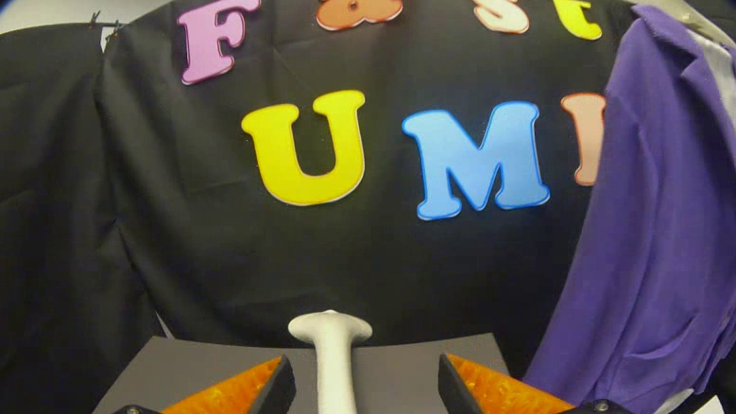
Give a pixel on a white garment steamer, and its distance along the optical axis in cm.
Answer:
(334, 360), 28.6 cm

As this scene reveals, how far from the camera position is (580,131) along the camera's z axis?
66.5cm

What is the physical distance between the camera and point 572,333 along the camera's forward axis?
24.7 centimetres

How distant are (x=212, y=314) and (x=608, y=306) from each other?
90.2cm

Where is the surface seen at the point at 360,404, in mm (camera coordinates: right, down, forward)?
(-7, 219, 243)

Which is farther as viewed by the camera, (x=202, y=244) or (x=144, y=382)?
(x=202, y=244)

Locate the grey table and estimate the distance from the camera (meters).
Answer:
(403, 407), 0.233 meters

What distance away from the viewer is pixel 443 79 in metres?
0.684

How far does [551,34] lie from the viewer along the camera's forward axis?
0.612 meters

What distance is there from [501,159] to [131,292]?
1047 millimetres

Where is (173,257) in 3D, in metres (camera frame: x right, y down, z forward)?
(-0.522, 0.145, 0.703)

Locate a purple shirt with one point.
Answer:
(673, 228)

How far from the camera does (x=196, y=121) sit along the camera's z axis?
681mm

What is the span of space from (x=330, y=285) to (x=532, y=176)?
2.065ft

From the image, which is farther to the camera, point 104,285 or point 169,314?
point 169,314

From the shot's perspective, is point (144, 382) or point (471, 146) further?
point (471, 146)

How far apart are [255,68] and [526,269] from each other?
953 mm

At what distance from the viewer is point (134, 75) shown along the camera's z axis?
23.82 inches

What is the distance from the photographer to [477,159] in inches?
28.28

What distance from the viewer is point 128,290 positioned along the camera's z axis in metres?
0.617
